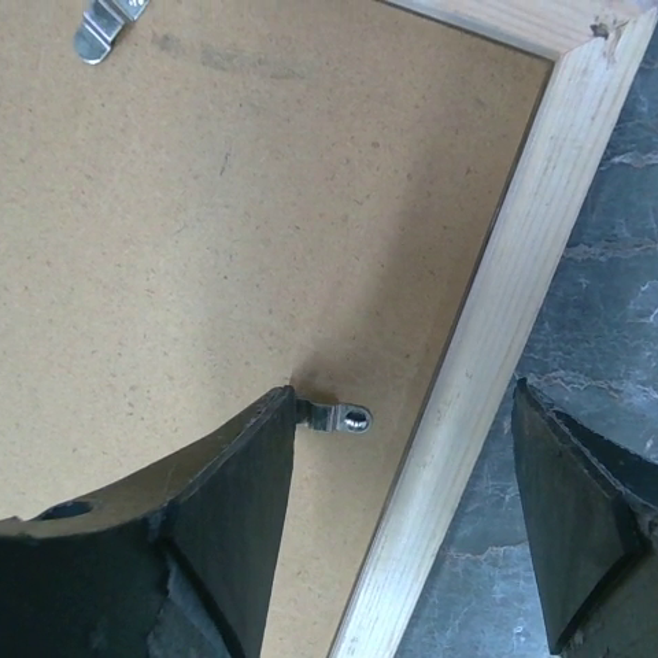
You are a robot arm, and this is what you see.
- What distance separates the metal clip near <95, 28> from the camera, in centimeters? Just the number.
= 13.4
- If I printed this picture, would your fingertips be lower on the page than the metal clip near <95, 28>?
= yes
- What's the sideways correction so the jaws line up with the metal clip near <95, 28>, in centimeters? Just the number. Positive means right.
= -7.0
